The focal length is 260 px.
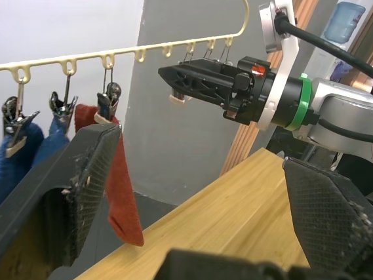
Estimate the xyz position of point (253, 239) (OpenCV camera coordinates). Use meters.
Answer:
(0.118, 0.174, 0.447)

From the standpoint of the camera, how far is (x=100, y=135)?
0.262 feet

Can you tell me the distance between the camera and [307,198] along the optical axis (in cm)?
8.7

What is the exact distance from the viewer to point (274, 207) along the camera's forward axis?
518 millimetres

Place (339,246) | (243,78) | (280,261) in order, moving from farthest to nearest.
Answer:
(280,261), (243,78), (339,246)

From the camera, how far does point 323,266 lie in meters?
0.075

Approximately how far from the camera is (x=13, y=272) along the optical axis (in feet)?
0.171

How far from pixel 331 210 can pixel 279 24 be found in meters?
0.170

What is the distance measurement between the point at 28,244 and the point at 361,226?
80 millimetres

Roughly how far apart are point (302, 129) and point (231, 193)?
33.9 cm

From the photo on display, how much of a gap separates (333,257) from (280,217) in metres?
0.460

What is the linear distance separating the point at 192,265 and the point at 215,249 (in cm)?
41.5

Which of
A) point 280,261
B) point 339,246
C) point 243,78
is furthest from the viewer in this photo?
point 280,261

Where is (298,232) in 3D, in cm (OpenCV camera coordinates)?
(4.0, 3.3, 9.1)

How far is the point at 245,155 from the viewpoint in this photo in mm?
691

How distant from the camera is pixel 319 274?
0.171 feet

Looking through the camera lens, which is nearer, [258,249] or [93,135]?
[93,135]

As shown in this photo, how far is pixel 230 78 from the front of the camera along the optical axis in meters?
0.229

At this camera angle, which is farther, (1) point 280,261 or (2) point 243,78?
(1) point 280,261

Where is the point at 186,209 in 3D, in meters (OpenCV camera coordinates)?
(-0.001, 0.137, 0.513)

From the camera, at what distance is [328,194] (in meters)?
0.077
